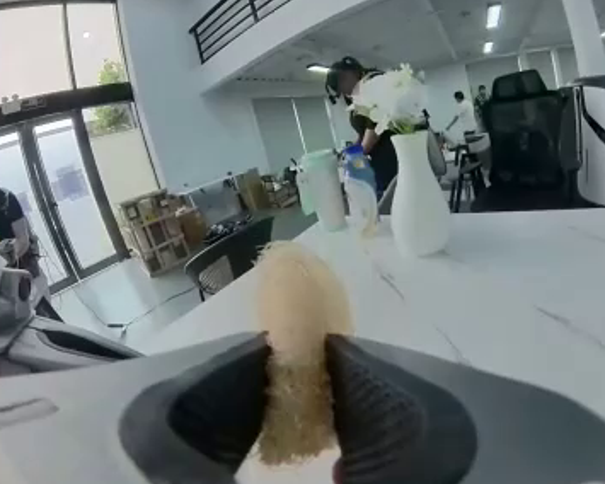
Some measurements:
**please estimate depth for the point at (377, 367)
[m] Answer in JSON.**
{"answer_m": 0.08}

**For this image, determine the depth of the point at (212, 169). [m] Answer in JSON.**
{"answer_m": 4.25}

**Calculate the distance from the point at (169, 152) to the point at (389, 21). [m] Answer in JSON.**
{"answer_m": 3.92}

**How far away does the point at (169, 152) sit from the point where this was shot (m)? Answer in JSON.**
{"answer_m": 3.70}

**Camera-to-point at (389, 21) range (m)? Answer in JSON.**
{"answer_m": 2.73}

**Report the depth value at the point at (147, 287). [m] Answer in JSON.**
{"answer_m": 2.60}

**I need the depth offset of the point at (278, 24) relative to the point at (174, 304), please. [m] Answer in JSON.**
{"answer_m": 0.49}

**Distance of the point at (278, 24) relative to the point at (377, 367) (m)? Answer in JSON.**
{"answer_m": 3.87}

